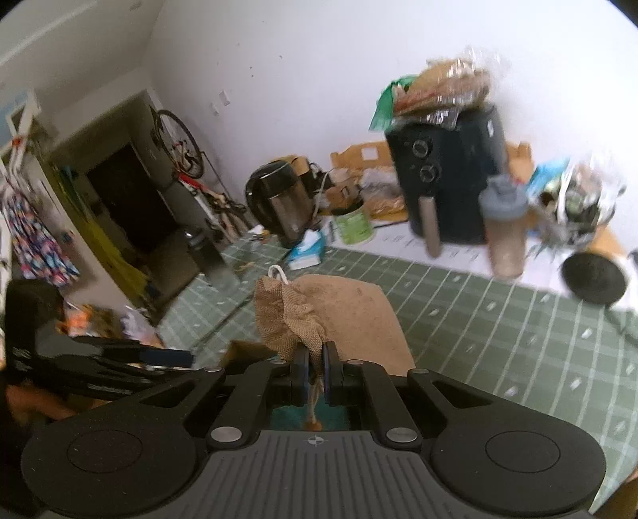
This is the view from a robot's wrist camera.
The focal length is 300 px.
Let me check the distance from the surface at <108, 240> to the burlap pouch at <331, 315>. Report lengths in inches.
114.8

Distance of the air fryer at <447, 176> from camera < 8 inches? Reply YES or NO.
NO

how far away is the air fryer at <447, 176> from the surface at <318, 120>
Report lengths in inches.
32.4

between the surface at <386, 272> and the burlap pouch at <331, 315> which is further from camera
surface at <386, 272>

